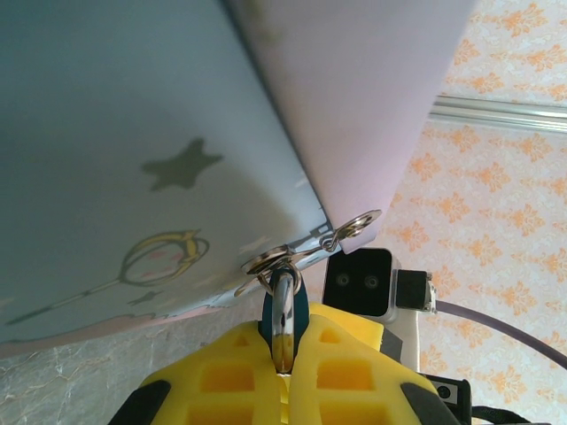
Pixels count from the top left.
the depth at the pale blue-and-pink tin seen at (133, 133)?
Answer: About 4.5 centimeters
Estimate the camera's range to the surface at (532, 401).
Answer: About 56.0 centimeters
If you measured from the camera, would the surface at (127, 46) or the surface at (112, 259) be closer?
Answer: The surface at (127, 46)
What's the depth of the surface at (446, 325) in this frame?
Answer: About 61.1 centimeters
Of the surface at (185, 401) and the surface at (528, 306), which is a longer way from the camera?
Answer: The surface at (528, 306)
how far away is the surface at (454, 175) from the camera in this shot
Answer: About 67.2 centimeters
Can you estimate how far the pale blue-and-pink tin seen at (133, 133) is from the surface at (454, 175)?
Answer: About 72.5 centimeters
